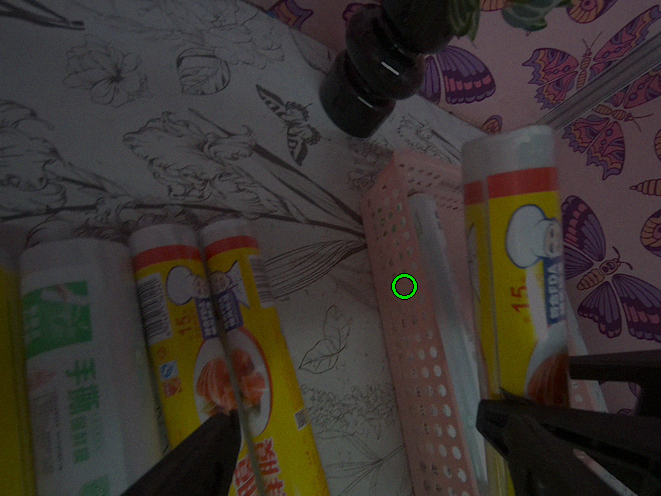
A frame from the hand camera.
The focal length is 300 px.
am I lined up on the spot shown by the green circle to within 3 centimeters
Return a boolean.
False
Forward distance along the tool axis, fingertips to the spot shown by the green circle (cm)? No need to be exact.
Around 19 centimeters
